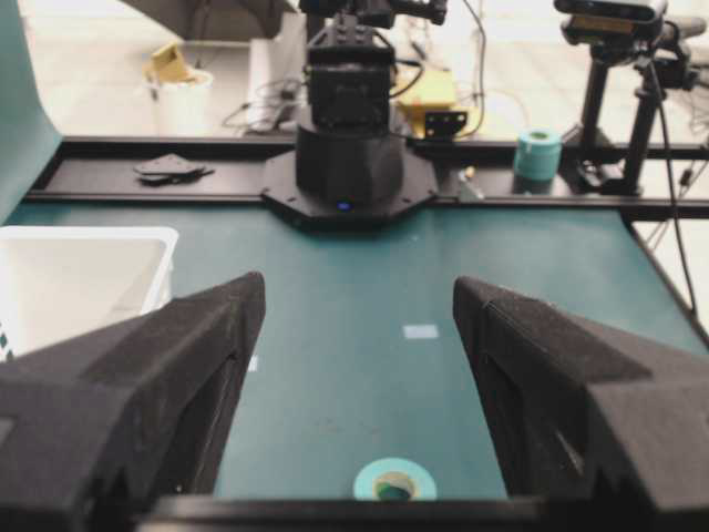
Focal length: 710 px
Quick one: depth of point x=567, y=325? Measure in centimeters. 11.9 cm
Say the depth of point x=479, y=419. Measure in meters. 0.542 m
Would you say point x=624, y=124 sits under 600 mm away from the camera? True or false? false
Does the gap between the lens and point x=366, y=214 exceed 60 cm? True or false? true
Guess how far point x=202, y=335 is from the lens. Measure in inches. 4.9 in
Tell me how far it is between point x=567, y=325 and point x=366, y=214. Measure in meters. 0.668 m
